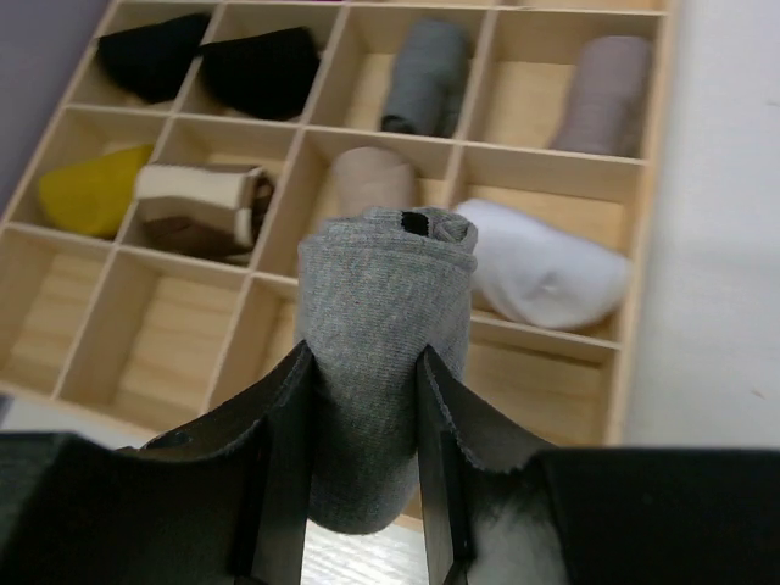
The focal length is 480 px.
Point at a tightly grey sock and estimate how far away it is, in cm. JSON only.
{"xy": [385, 289], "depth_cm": 12.4}
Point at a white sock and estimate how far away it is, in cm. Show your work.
Location: (545, 277)
Opposite edges: (511, 320), (550, 226)
Span in pixels = √((550 - 511)² + (320 - 226)²) = 102 px
Real span ≈ 5.6 cm
Distance = focal length × real span / span in pixels = 480 × 5.6 / 102 = 26.4 cm
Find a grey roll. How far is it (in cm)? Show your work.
Location: (600, 122)
Opposite edges: (570, 88), (643, 100)
Span in pixels = √((643 - 570)² + (100 - 88)²) = 74 px
Real span ≈ 4.4 cm
Distance = focal length × real span / span in pixels = 480 × 4.4 / 74 = 28.5 cm
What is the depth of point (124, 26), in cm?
41.7
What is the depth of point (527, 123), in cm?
34.2
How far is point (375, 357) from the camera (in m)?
0.125
